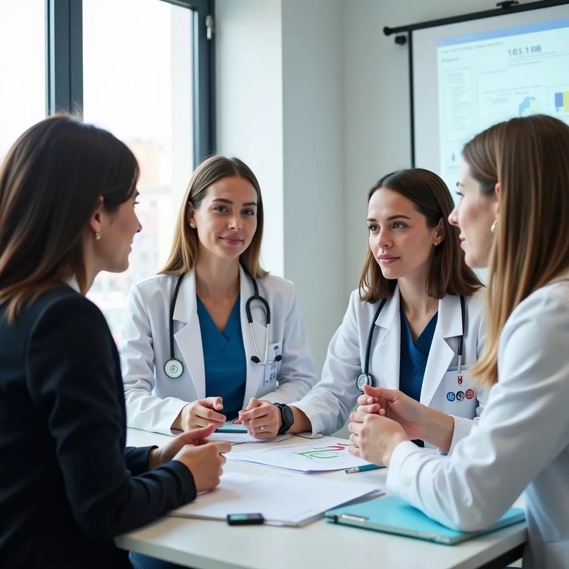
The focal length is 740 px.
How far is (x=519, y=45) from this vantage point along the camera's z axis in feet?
10.4

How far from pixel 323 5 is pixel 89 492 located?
3.02 metres

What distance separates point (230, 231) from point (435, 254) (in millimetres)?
653

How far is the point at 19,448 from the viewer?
1142mm

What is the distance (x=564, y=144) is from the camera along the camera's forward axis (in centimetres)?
121

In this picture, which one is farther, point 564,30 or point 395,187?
point 564,30

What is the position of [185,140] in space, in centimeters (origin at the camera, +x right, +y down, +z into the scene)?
(-48, -70, 357)

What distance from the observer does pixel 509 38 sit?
3184 millimetres

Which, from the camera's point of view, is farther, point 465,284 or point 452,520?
point 465,284

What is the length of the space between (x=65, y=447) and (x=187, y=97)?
8.88 feet

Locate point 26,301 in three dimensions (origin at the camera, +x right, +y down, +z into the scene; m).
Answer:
(-0.41, 0.03, 1.17)

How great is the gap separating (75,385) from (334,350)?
120 centimetres

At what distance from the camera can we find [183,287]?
234 cm

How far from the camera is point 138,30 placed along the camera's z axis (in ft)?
10.7

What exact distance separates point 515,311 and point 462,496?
297 millimetres

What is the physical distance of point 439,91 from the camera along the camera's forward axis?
3385mm

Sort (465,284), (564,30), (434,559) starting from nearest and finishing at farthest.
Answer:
(434,559) → (465,284) → (564,30)

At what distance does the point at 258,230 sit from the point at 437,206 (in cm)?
65

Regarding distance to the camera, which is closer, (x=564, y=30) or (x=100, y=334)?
(x=100, y=334)

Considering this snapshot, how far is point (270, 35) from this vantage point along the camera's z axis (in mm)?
3373

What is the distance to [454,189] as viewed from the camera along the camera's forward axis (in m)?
3.32

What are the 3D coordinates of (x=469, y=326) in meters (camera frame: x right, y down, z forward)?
(0.51, 0.12, 2.03)

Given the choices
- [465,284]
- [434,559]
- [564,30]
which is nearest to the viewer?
[434,559]
